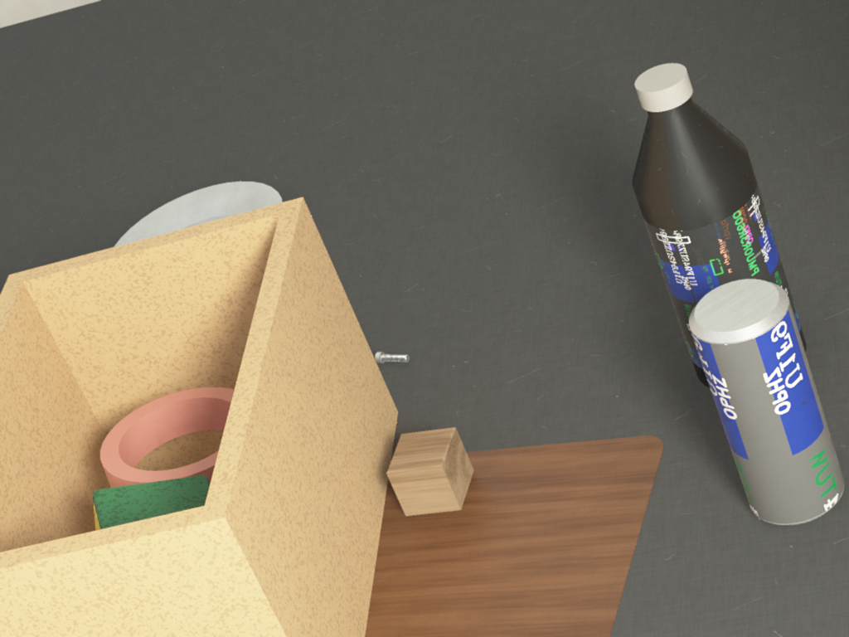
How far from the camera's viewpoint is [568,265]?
1429 millimetres

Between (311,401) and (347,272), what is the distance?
0.34 meters

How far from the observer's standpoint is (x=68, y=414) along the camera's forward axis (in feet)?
4.33

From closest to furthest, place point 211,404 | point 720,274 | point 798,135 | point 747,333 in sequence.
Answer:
point 747,333
point 720,274
point 211,404
point 798,135

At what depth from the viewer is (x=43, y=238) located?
1.74 metres

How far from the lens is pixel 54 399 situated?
1.31 meters

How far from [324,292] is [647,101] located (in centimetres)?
23.3

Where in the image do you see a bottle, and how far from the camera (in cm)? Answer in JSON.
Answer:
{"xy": [699, 200], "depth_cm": 117.4}

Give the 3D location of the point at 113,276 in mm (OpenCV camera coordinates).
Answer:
(-193, -26, 1295)

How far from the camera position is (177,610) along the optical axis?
1059 mm

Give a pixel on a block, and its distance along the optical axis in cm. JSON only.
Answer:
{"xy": [430, 472], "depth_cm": 123.3}

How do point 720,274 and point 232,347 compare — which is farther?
point 232,347

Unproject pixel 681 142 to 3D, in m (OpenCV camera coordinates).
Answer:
(0.144, -0.099, 1.170)

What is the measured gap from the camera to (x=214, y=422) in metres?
1.28

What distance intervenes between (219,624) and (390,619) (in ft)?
0.50

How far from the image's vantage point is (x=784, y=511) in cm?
112.7

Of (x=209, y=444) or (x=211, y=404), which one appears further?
(x=209, y=444)

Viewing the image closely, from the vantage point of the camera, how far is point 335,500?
1190 millimetres

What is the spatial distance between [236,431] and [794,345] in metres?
0.29
